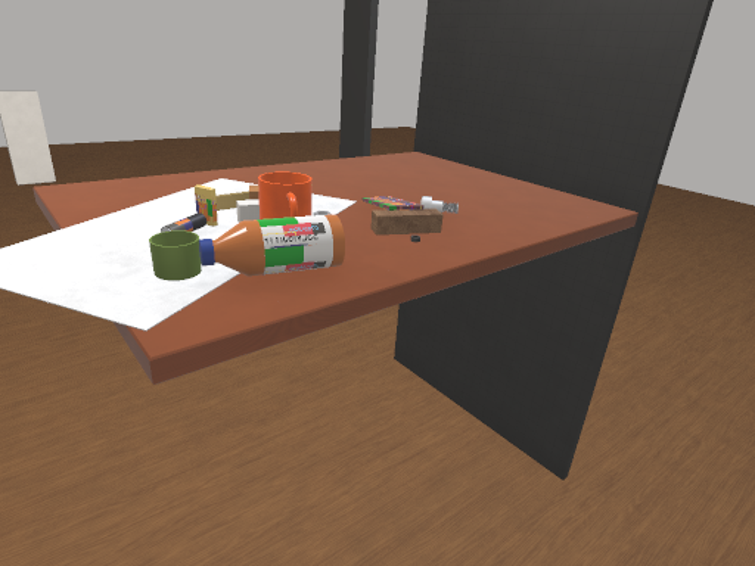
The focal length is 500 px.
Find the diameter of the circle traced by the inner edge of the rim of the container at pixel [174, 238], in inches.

1.9

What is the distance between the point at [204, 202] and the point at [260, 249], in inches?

8.7

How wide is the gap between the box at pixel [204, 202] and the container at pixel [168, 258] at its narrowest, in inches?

5.2

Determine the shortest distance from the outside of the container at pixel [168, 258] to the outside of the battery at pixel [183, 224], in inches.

2.8

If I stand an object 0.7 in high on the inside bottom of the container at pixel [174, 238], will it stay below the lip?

yes

